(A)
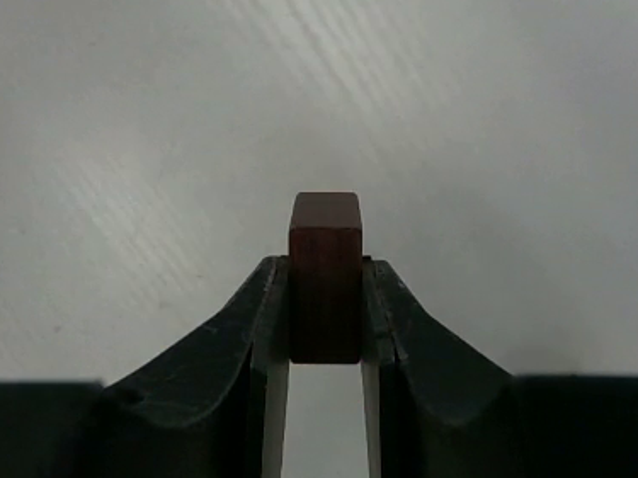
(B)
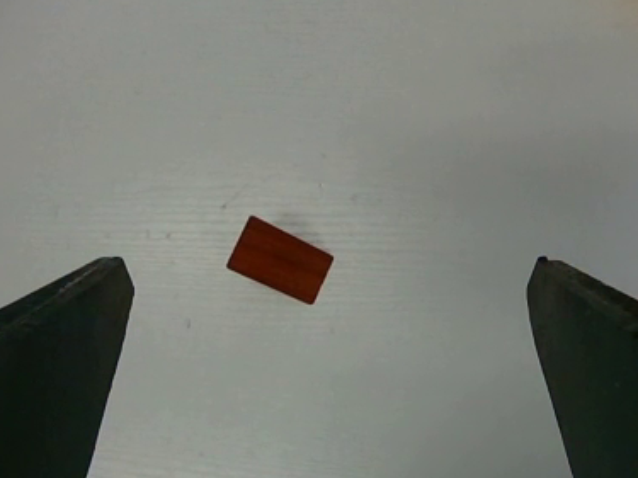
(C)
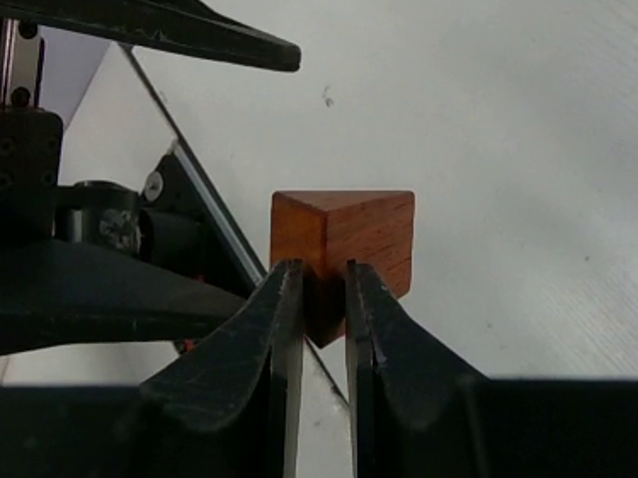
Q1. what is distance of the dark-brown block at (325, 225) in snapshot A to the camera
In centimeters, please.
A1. Approximately 13.6 cm.

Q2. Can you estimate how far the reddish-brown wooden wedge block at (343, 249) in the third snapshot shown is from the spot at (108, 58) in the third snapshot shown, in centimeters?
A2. The distance is about 69.5 cm.

